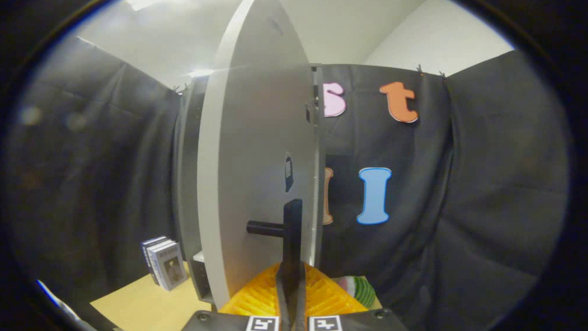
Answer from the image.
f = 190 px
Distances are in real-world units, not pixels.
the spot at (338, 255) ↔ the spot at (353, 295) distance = 330 mm
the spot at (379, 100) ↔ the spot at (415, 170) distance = 441 mm
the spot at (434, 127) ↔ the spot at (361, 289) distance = 935 mm
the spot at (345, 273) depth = 839 mm
